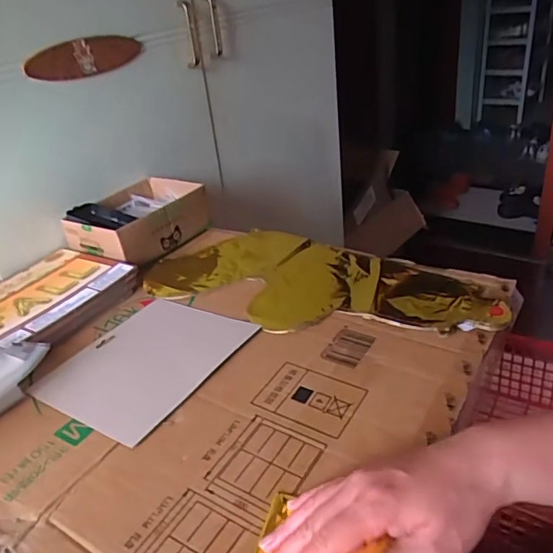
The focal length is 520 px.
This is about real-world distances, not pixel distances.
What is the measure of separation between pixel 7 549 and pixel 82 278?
0.368 m

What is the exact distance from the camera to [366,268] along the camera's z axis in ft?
2.240

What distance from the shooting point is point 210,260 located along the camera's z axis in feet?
2.459

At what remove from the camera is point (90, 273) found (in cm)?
69.4

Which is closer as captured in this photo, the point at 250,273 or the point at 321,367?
the point at 321,367

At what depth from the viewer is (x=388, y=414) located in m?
0.466

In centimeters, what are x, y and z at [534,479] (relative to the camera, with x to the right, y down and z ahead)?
(16.0, 12.6, 32.4)

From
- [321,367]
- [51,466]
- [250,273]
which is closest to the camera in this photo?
[51,466]

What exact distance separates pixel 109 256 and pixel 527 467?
0.595 m

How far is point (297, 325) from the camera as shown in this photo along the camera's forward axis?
1.922 feet

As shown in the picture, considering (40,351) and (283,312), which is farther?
(283,312)

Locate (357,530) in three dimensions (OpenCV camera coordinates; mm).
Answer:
(46, 145, 297)

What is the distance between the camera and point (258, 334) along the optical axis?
57.1 centimetres

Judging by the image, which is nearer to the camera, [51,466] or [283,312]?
[51,466]

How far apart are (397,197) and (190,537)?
1906 millimetres

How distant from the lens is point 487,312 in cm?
57.4

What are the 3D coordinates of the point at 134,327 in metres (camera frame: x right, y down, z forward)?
(-0.169, 0.060, 0.620)

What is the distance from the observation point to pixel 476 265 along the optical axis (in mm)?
2479

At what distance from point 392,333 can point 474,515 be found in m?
0.270

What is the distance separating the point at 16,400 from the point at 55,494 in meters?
0.141

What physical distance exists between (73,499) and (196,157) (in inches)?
36.73

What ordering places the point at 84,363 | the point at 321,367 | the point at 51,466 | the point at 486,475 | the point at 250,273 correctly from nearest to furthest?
the point at 486,475 < the point at 51,466 < the point at 321,367 < the point at 84,363 < the point at 250,273

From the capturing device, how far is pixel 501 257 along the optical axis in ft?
7.999
